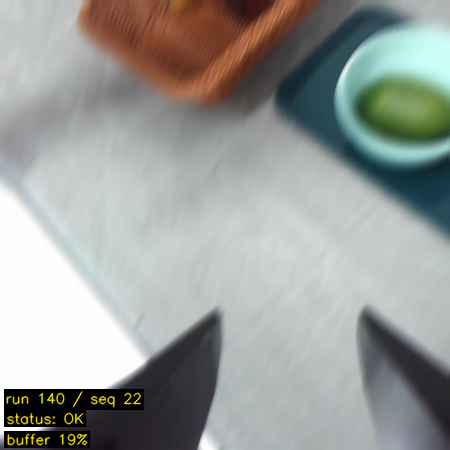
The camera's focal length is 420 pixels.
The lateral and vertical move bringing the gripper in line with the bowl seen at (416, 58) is 4 inches right and 3 inches up.
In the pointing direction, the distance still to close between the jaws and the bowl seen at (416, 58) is 12 inches.
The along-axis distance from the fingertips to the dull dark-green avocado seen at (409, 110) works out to 10 inches.
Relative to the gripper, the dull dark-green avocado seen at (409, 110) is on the right.
